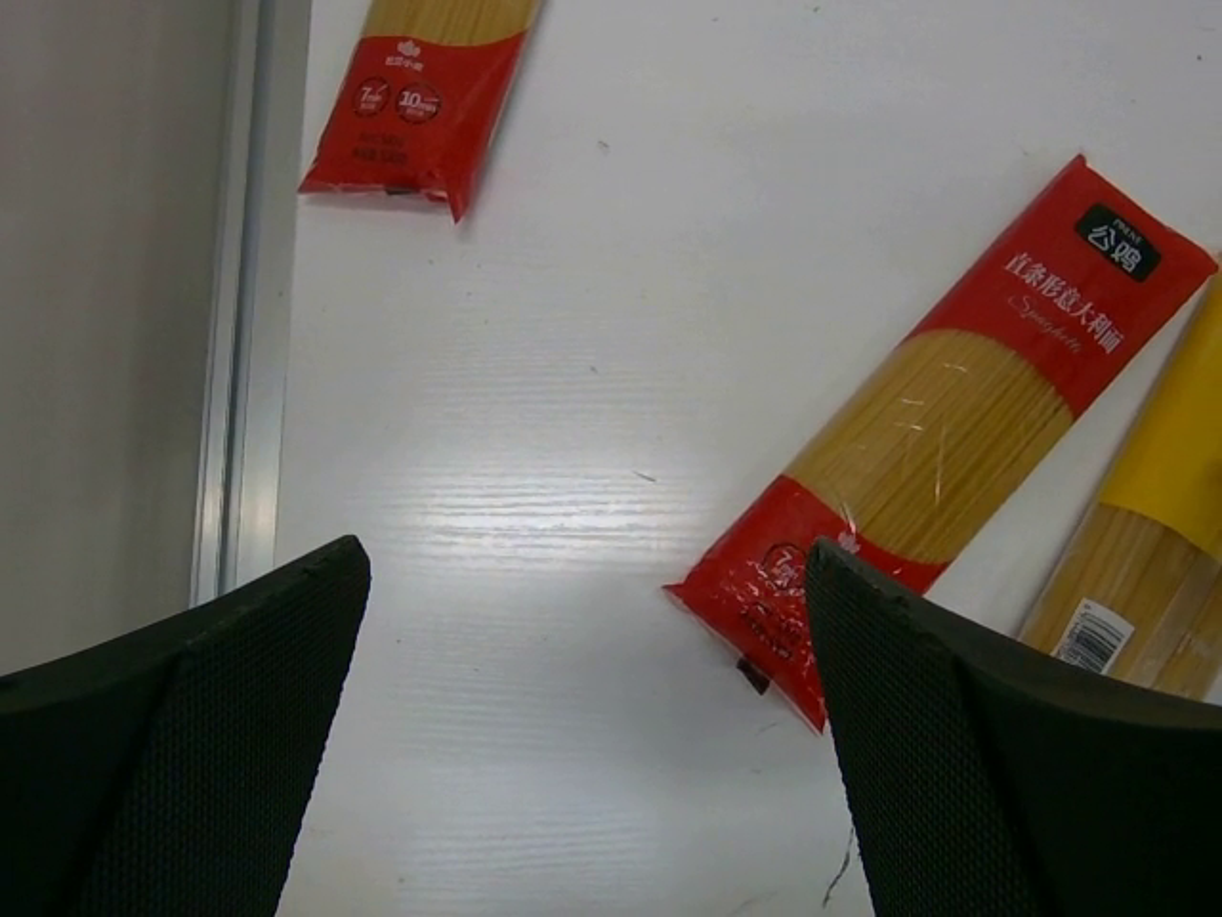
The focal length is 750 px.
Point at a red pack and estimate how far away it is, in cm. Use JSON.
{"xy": [955, 430], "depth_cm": 33.1}
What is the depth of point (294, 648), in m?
0.11
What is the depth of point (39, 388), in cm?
34.6
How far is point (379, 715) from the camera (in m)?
0.34
